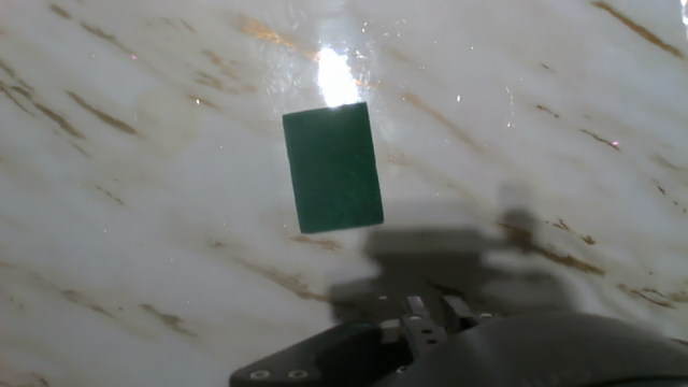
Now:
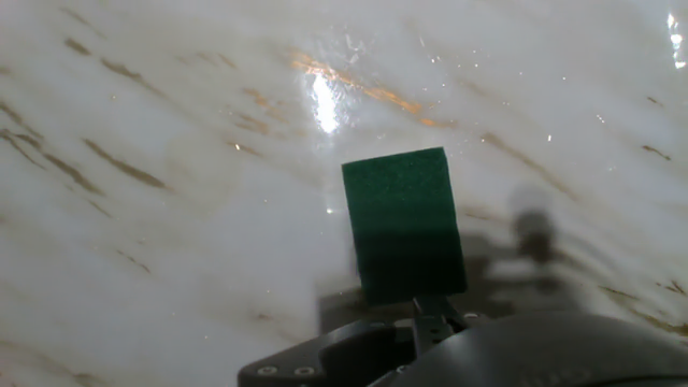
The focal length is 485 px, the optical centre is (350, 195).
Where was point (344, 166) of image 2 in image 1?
[284, 116]
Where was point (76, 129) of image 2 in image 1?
[61, 82]
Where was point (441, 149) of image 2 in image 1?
[364, 104]
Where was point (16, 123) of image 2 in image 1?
[10, 76]
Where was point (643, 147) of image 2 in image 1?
[536, 107]
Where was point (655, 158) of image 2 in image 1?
[547, 116]
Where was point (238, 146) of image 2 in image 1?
[198, 100]
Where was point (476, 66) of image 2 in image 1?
[399, 34]
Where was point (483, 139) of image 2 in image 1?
[404, 97]
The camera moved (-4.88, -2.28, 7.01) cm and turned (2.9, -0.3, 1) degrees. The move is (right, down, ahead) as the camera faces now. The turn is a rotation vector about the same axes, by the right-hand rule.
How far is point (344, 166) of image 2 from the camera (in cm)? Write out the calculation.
Match in image 1: (284, 116)
Lens distortion: small
Without the rotation = (284, 116) rotated by (-2.9, 0.3, -1) degrees = (286, 142)
Disparity in x = 286 - 344 = -58 px
Pixels from centre = 286 - 350 = -64 px
Depth = (focal length * move right - pixels from centre * move ahead) / disparity = (485 * (-4.88) - (-64) * 7.01) / (-58) = (-2366.8 - (-448.64)) / (-58) = -1918.16 / (-58) = 33.1 cm
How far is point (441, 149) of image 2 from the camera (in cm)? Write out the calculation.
Match in image 1: (364, 104)
Lens distortion: small
Without the rotation = (364, 104) rotated by (-2.9, 0.3, -1) degrees = (365, 129)
Disparity in x = 365 - 441 = -76 px
Pixels from centre = 365 - 350 = 15 px
Depth = (focal length * move right - pixels from centre * move ahead) / disparity = (485 * (-4.88) - 15 * 7.01) / (-76) = (-2366.8 - 105.15) / (-76) = -2471.95 / (-76) = 32.5 cm
